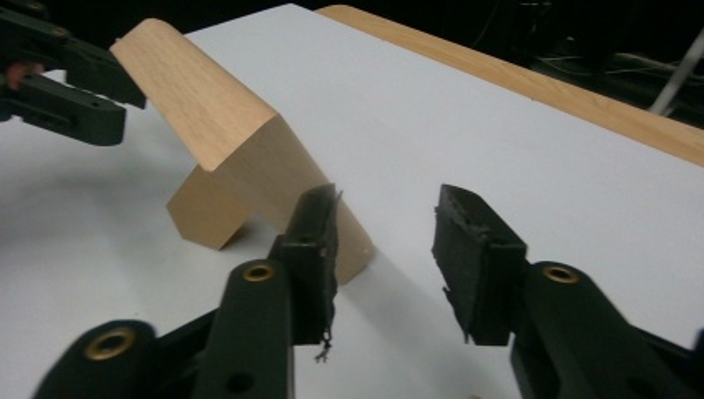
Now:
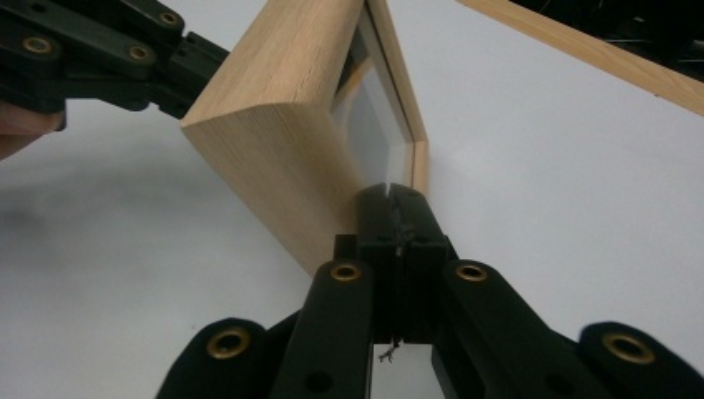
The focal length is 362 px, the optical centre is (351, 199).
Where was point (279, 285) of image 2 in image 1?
[210, 275]
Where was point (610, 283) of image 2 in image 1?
hidden
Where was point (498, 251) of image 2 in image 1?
[393, 231]
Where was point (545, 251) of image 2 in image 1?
[431, 227]
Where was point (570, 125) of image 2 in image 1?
[461, 128]
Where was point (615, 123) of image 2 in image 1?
[498, 124]
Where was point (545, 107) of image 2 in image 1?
[442, 116]
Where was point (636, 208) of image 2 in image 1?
[507, 187]
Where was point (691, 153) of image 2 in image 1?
[555, 142]
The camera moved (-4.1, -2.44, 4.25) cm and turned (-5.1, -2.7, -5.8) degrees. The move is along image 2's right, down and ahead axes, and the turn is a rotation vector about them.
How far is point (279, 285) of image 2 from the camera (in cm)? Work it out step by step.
Same point in image 1: (210, 275)
Lens distortion: small
Corrected for the turn = (210, 275) rotated by (5.1, 2.7, 5.8) degrees = (226, 228)
Disparity in y = 228 - 285 = -57 px
Pixels from centre = 228 - 199 = 29 px
Depth = (focal length * move down - pixels from centre * move ahead) / disparity = (362 * (-2.44) - 29 * 4.25) / (-57) = (-883.28 - 123.25) / (-57) = -1006.53 / (-57) = 17.7 cm
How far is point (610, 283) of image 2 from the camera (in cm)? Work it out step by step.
Same point in image 1: hidden, so can't triangulate
Depth by eye ≈ 17.8 cm
